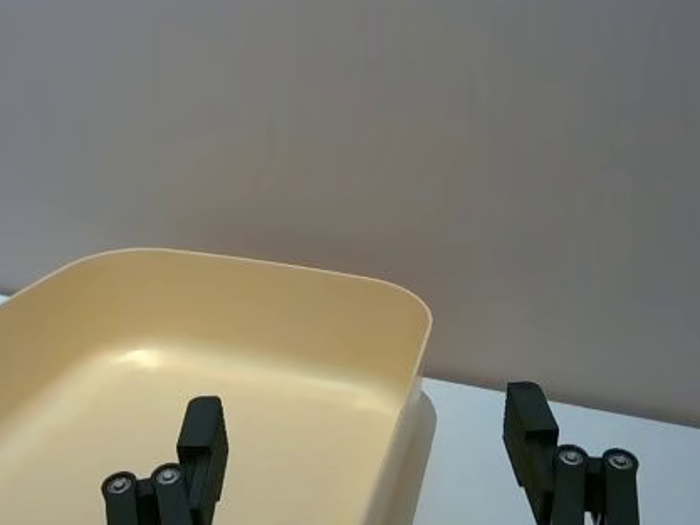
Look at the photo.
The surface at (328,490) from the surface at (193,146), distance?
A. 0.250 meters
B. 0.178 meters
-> A.
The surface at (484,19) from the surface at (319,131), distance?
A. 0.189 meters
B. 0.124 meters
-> B.
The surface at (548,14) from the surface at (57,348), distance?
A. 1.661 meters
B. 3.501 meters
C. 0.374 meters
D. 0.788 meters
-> C.
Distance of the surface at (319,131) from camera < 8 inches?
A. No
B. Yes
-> A.
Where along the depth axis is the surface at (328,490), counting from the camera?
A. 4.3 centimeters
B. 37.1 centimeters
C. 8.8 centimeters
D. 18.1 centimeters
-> B.
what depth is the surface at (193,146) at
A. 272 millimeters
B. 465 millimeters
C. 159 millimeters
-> B.
